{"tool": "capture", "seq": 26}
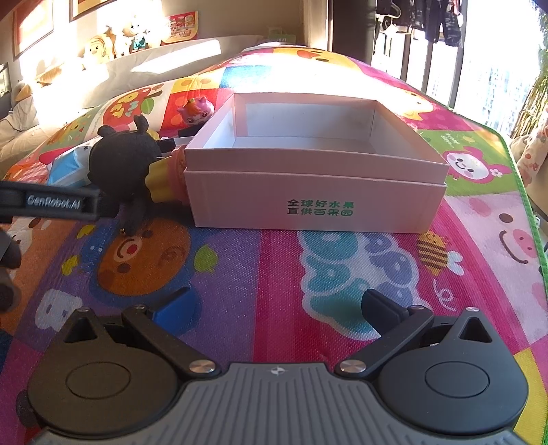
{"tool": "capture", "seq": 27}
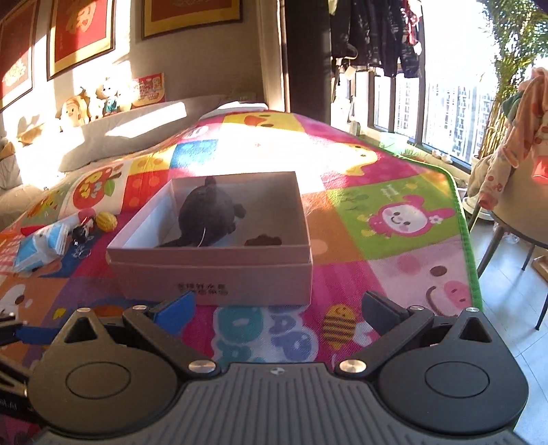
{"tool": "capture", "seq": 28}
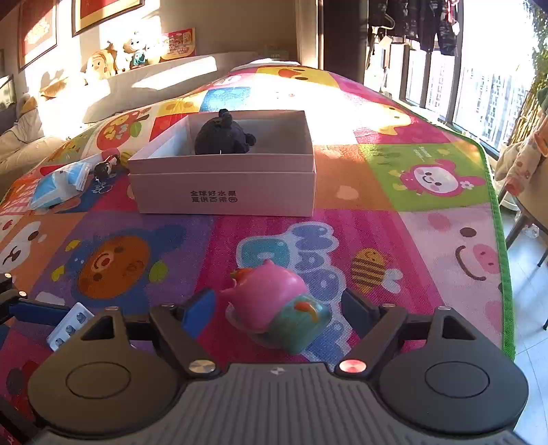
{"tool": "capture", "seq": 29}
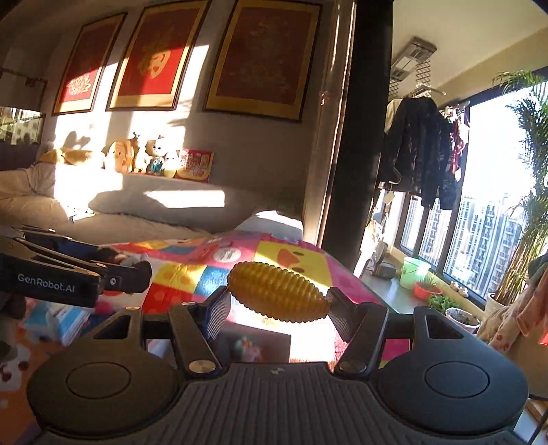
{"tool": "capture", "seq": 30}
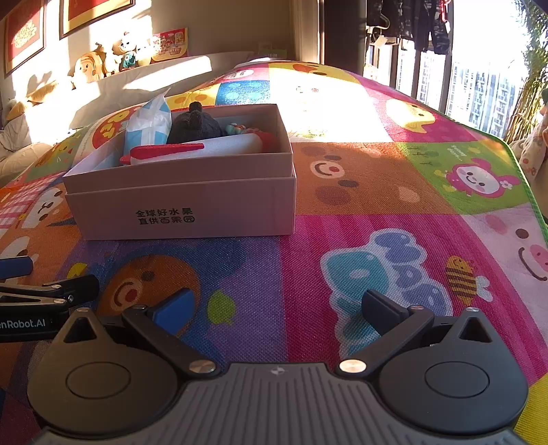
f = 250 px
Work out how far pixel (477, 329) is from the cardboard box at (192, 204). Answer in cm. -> About 18.1 centimeters.
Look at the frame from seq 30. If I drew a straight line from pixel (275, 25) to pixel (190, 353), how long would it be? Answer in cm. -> About 167.5 centimeters.
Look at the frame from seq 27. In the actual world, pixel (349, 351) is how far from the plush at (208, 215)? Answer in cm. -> About 22.6 centimeters.
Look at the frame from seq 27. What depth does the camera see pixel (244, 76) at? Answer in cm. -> About 138.7 centimeters.
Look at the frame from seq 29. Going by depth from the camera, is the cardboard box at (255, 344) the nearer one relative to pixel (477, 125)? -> Yes.
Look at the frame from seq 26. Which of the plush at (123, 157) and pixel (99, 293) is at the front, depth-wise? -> Pixel (99, 293).
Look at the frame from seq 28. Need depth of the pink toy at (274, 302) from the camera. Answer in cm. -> About 12.9 centimeters.
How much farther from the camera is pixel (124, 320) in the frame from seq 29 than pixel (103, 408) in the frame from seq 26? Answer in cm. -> 4.1 centimeters.
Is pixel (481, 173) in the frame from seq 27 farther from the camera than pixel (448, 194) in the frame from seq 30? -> Yes.
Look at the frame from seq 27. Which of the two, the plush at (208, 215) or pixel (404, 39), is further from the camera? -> Pixel (404, 39).
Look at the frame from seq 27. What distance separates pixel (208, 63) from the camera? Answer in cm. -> About 132.3 centimeters.
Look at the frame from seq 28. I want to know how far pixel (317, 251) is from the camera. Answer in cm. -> About 22.2 centimeters.
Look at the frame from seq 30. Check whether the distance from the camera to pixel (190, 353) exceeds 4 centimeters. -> Yes.
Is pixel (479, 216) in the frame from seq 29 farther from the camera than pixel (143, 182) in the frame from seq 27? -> Yes.
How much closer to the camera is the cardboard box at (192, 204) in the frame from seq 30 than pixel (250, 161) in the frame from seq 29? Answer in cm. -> 145.3 centimeters.
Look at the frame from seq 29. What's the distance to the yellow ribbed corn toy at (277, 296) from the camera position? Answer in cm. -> About 11.3 centimeters.
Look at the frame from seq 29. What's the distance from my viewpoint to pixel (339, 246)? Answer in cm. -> About 133.3 centimeters.
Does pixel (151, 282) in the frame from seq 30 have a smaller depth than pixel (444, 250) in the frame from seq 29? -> Yes.
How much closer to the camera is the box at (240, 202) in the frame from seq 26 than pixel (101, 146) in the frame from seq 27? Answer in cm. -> 108.8 centimeters.
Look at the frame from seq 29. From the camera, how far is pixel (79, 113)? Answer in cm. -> About 162.1 centimeters.
